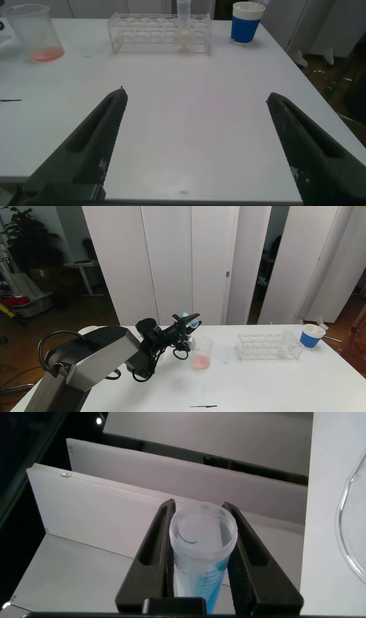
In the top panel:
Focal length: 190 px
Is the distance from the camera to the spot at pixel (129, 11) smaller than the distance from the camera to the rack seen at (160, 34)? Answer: nope
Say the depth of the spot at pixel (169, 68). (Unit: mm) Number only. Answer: 410
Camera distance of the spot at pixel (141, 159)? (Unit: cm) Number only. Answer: 24.6
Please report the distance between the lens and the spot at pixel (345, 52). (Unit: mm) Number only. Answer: 1707
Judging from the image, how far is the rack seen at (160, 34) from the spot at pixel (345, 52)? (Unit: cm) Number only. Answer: 204.4
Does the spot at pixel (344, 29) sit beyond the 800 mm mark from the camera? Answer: yep
